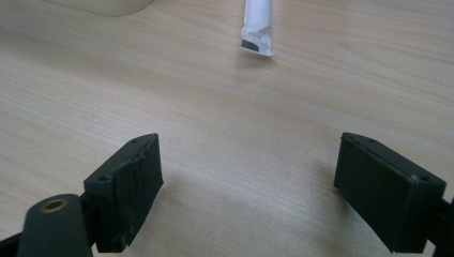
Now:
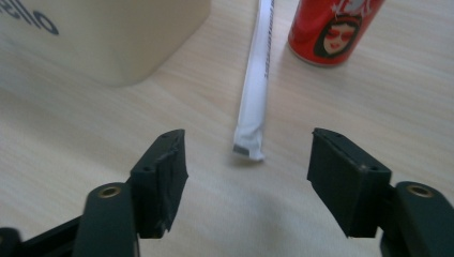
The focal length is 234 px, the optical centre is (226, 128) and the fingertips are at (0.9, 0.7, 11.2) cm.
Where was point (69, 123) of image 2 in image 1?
[74, 50]
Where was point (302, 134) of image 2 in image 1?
[313, 36]
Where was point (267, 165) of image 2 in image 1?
[278, 64]
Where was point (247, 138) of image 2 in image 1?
[256, 36]
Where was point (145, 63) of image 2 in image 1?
out of view
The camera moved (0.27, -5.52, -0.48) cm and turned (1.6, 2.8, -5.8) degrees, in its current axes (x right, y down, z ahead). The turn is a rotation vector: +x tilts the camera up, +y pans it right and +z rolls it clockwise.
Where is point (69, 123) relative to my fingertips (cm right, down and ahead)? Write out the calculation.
Same point in image 1: (74, 50)
Lens distortion: small
Without the rotation = (74, 50) rotated by (-1.6, -2.8, 5.8) degrees = (68, 39)
Parallax in y = 39 - 123 = -84 px
Pixels from centre = 39 - 128 = -89 px
Depth = (focal length · move down - pixels from centre · move ahead) / parallax = (234 · (-5.52) - (-89) · (-0.48)) / (-84) = (-1291.68 - 42.72) / (-84) = -1334.4 / (-84) = 15.9 cm
Right of the camera ≈ -10.9 cm
Down from the camera ≈ -0.3 cm
Offset = (right, down, depth) - fingertips = (-10.9, -0.3, 15.9) - (0.9, 0.7, 11.2) = (-11.8, -1.0, 4.7) cm
Between the fingers? no
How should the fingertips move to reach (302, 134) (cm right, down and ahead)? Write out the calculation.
Same point in image 1: (313, 36)
Lens distortion: small
Without the rotation = (313, 36) rotated by (-1.6, -2.8, 5.8) degrees = (308, 53)
Parallax in y = 53 - 134 = -81 px
Pixels from centre = 53 - 128 = -75 px
Depth = (focal length · move down - pixels from centre · move ahead) / parallax = (234 · (-5.52) - (-75) · (-0.48)) / (-81) = (-1291.68 - 36) / (-81) = -1327.68 / (-81) = 16.4 cm
Right of the camera = (x - centre x) · depth / focal length = (302 - 226) · 16.4 / 234 = 5.3 cm
Down from the camera = (y - centre y) · depth / focal length = (134 - 128) · 16.4 / 234 = 0.4 cm
Offset = (right, down, depth) - fingertips = (5.3, 0.4, 16.4) - (0.9, 0.7, 11.2) = (4.4, -0.3, 5.2) cm
Between the fingers? no
